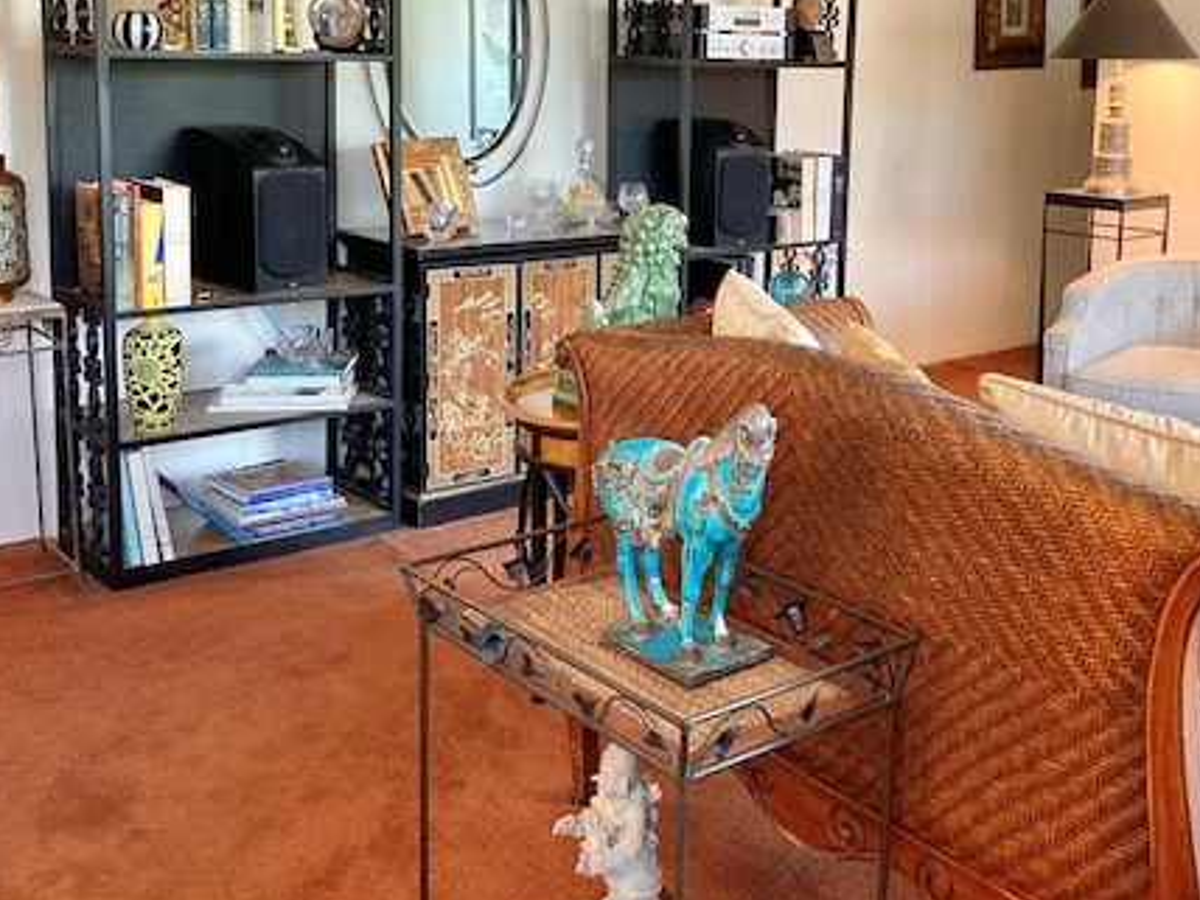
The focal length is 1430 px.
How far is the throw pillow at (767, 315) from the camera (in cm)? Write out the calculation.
Opposite edges: (710, 328), (820, 343)
True span ≈ 18.6 cm
Span in pixels = √((820 - 710)² + (343 - 328)²) = 111 px
Depth = focal length × true span / span in pixels = 1430 × 18.6 / 111 = 239.6 cm
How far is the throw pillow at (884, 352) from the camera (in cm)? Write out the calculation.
Opposite edges: (837, 347), (930, 379)
True span ≈ 16.3 cm
Span in pixels = √((930 - 837)² + (379 - 347)²) = 98 px
Depth = focal length × true span / span in pixels = 1430 × 16.3 / 98 = 237.8 cm
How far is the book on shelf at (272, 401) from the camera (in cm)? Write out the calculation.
Opposite edges: (210, 400), (354, 399)
True span ≈ 37.9 cm
Span in pixels = √((354 - 210)² + (400 - 399)²) = 144 px
Depth = focal length × true span / span in pixels = 1430 × 37.9 / 144 = 376.4 cm
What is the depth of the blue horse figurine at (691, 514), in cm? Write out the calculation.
Opposite edges: (661, 437), (661, 656)
True span ≈ 27.7 cm
Span in pixels = 656 - 437 = 219 px
Depth = focal length × true span / span in pixels = 1430 × 27.7 / 219 = 180.9 cm
